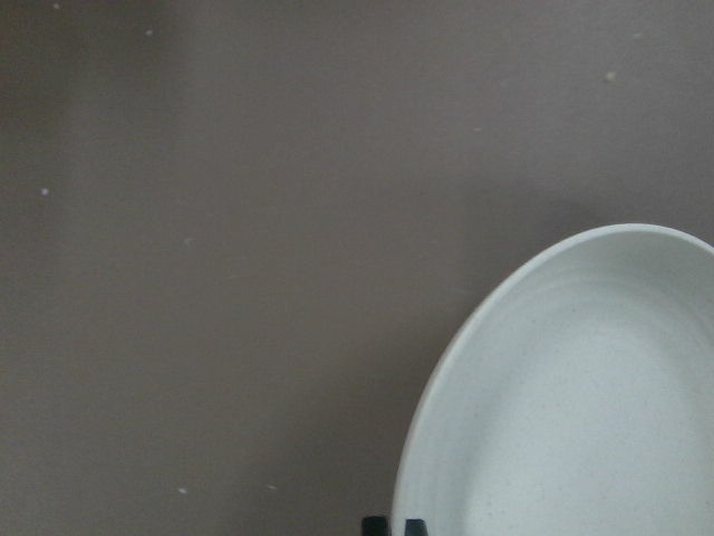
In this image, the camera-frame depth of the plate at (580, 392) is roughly 0.21 metres.
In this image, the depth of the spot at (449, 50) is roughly 0.26 metres.
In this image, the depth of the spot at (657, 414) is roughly 0.22 metres.
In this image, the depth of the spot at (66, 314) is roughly 0.22 metres.
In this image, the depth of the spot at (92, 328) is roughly 0.22 metres.
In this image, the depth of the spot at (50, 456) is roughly 0.21 metres.
